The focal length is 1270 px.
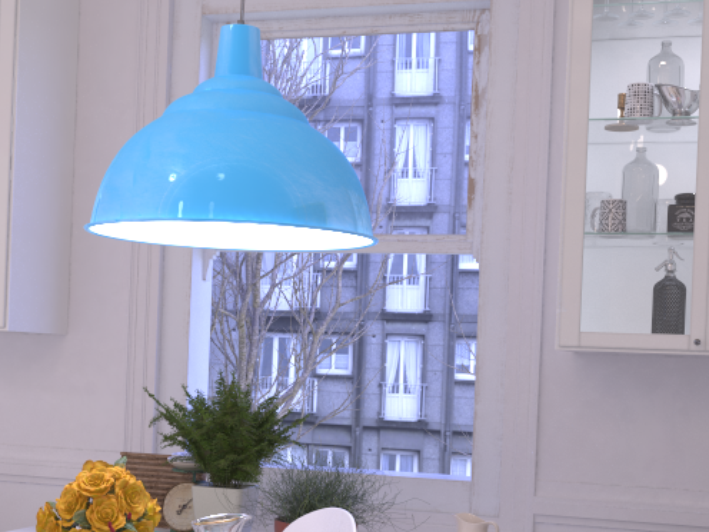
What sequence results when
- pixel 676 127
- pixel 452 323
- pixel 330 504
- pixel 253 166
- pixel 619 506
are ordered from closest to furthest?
pixel 253 166 < pixel 330 504 < pixel 676 127 < pixel 619 506 < pixel 452 323

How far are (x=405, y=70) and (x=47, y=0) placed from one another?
1.25 meters

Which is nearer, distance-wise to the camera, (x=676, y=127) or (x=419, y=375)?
(x=676, y=127)

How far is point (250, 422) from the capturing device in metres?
3.67

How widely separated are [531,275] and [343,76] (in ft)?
3.26

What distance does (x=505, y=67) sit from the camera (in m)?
4.17

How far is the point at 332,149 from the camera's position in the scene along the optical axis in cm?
238

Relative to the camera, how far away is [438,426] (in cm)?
750

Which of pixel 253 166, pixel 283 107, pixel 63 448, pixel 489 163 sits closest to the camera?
pixel 253 166

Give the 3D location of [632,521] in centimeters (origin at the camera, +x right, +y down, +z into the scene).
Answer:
(86, 78, 387)

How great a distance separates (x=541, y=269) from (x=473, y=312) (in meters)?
3.49

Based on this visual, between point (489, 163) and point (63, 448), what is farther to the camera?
point (63, 448)

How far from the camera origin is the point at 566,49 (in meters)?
4.08

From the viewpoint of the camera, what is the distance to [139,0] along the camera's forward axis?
4.52m

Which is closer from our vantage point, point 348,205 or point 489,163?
point 348,205

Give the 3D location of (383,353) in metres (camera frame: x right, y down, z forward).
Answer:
(0.18, 0.53, 7.64)

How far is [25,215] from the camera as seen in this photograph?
4.26m

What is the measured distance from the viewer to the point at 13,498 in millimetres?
4535

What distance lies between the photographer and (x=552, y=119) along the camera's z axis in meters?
4.07

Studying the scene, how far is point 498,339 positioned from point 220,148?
2.03 meters

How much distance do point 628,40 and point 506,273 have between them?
86 centimetres

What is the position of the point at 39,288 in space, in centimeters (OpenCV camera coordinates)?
(-108, 8, 434)

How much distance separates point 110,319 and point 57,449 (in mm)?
510
